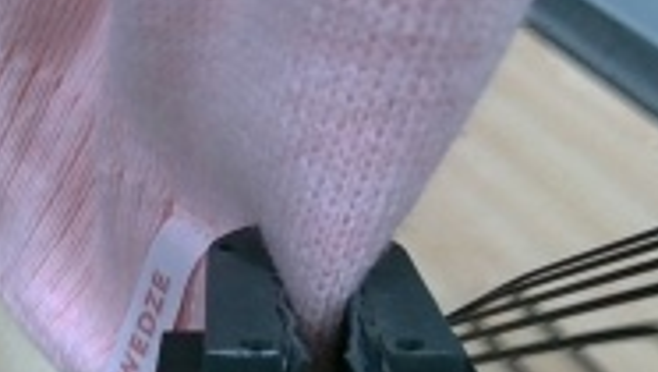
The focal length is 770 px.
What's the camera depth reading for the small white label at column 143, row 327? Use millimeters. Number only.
142
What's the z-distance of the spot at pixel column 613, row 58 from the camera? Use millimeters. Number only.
1582
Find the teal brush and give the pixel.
No teal brush in view
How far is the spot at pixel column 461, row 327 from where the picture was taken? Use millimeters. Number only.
373
